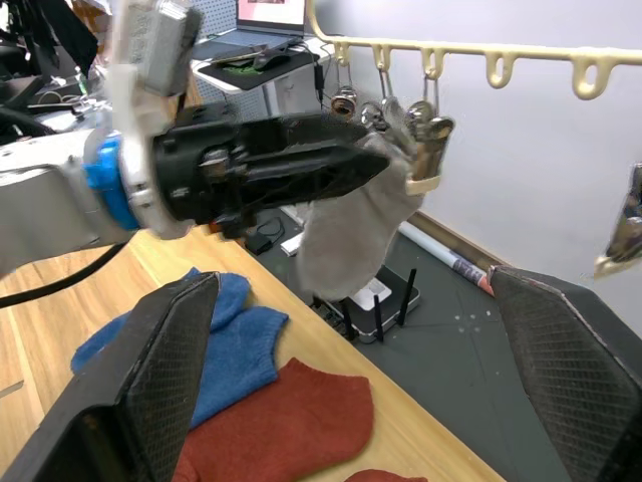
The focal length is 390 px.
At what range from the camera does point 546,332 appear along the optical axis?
7.9 centimetres

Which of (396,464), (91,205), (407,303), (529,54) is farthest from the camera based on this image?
(407,303)

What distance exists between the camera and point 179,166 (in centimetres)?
17.8

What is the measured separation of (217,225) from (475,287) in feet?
3.595

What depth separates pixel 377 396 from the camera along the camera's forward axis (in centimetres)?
31.8

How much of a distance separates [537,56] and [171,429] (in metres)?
0.155

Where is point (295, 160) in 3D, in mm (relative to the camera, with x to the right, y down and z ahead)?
(-12, -36, 178)

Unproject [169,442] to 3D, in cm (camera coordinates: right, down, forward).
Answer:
(-2.8, 3.7, 7.1)

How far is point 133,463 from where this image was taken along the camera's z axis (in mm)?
62

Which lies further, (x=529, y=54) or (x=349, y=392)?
(x=349, y=392)

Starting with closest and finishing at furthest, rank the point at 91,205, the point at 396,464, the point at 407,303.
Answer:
the point at 91,205 < the point at 396,464 < the point at 407,303

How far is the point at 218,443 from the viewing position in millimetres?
289

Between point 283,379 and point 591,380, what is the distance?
28.7cm

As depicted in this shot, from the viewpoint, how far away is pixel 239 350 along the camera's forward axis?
0.349m

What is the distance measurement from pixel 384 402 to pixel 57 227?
259mm

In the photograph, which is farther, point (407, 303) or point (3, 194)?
point (407, 303)

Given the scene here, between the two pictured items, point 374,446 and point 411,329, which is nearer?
point 374,446

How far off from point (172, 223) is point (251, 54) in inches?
40.86

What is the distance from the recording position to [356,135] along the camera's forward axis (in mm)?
223

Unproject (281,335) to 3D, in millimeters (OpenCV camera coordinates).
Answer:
(-38, 91, 369)

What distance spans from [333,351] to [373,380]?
44 millimetres

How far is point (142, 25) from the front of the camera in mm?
160

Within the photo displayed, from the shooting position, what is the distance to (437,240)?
1.315 metres
